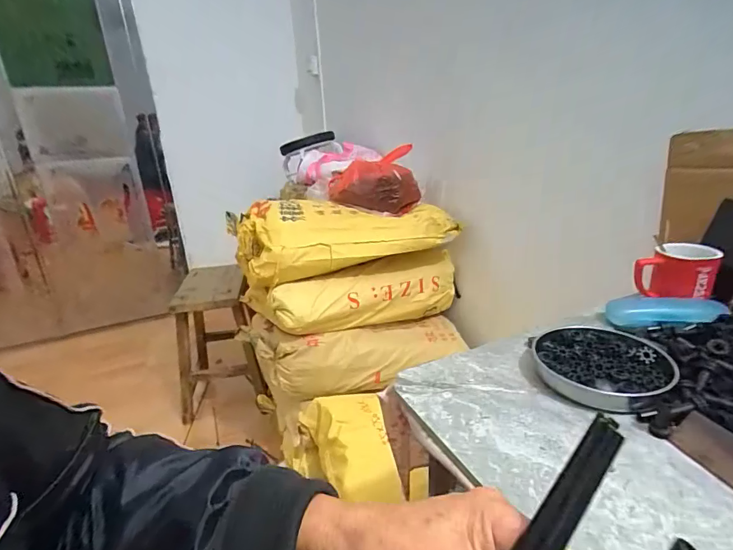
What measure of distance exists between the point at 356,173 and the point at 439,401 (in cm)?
101.9

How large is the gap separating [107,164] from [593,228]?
8.245 feet

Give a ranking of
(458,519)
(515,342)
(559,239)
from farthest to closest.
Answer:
(559,239) > (515,342) > (458,519)

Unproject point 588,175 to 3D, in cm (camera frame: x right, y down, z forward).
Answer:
(56.6, -25.4, 103.6)

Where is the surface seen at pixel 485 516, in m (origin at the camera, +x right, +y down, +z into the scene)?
(0.059, 0.119, 0.200)

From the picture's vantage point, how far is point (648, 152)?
938 millimetres

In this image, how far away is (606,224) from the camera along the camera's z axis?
3.893ft

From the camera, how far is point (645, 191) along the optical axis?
106.8 cm

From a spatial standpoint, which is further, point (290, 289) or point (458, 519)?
point (290, 289)

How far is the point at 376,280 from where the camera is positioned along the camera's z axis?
121.2 centimetres

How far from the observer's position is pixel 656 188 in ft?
3.437

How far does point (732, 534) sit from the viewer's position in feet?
0.962

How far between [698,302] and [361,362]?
2.647ft

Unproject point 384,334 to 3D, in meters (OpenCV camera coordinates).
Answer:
(0.056, 0.185, 1.265)

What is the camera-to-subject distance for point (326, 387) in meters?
1.163

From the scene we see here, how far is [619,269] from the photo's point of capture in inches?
51.98

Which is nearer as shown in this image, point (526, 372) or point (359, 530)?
point (359, 530)

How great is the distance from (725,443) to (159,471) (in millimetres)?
451

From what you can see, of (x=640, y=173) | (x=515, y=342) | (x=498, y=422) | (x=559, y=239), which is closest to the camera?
(x=498, y=422)

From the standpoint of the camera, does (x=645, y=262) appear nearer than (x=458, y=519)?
No

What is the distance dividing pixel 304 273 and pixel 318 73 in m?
1.860

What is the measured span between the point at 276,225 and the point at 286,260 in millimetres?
152

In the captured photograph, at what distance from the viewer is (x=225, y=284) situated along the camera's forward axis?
1705 mm
